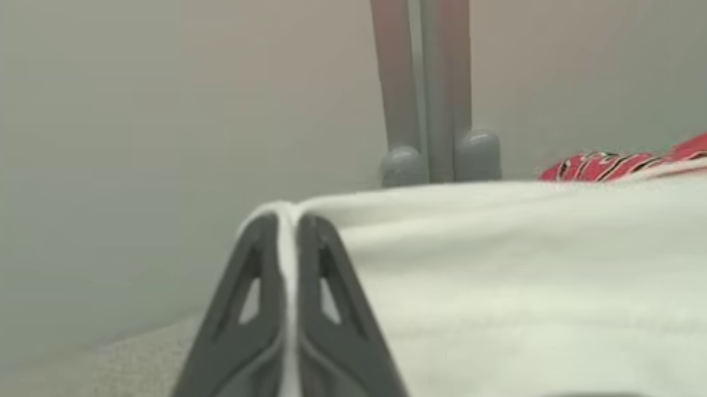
Is the surface at (52, 62) more in the foreground than the surface at (354, 74)? Answer in JSON. Answer: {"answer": true}
How far is the surface at (244, 161) from where the picture was taken in m? Answer in JSON. Answer: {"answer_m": 0.561}
What's the straight distance from the surface at (244, 161) over to the surface at (233, 176) in m? Answer in JSON. Answer: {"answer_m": 0.016}
In this picture, how far from the camera is the surface at (18, 225) in m? Answer in JSON. Answer: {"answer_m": 0.525}
